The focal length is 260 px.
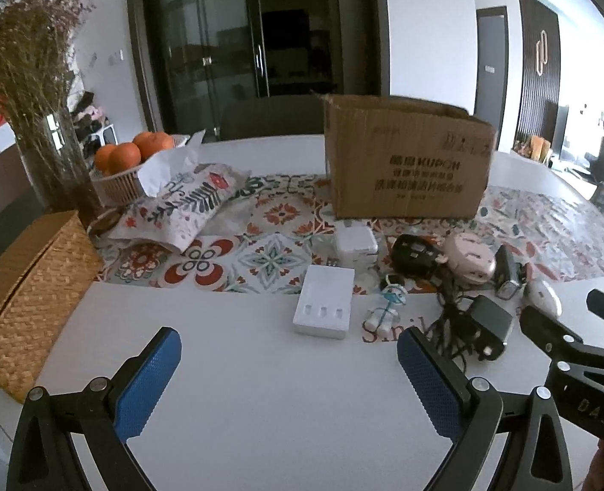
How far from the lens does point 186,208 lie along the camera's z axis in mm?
319

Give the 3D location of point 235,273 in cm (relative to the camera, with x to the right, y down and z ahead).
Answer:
(-7.5, 3.2, 28.7)

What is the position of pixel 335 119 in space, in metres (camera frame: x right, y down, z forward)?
(0.040, -0.146, 0.280)

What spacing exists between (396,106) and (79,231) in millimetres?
502

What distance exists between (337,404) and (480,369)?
0.441 ft

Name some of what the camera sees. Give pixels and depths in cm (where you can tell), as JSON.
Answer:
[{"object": "woven box", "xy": [22, 301]}, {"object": "floral tissue cover", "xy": [183, 208], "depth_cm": 31.5}]

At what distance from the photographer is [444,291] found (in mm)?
229

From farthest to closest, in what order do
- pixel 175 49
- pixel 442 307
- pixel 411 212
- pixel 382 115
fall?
pixel 175 49
pixel 411 212
pixel 382 115
pixel 442 307

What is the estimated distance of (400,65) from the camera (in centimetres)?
116.9

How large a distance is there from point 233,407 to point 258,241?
0.206 meters

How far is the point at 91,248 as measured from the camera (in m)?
0.282

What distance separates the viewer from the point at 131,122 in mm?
1411

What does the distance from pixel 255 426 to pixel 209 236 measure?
10.05 inches

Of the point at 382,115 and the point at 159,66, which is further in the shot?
the point at 159,66

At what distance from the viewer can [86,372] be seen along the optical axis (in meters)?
0.179

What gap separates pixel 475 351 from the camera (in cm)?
19.1

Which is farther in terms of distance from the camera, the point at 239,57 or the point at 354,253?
the point at 239,57

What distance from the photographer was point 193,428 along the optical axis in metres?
0.154
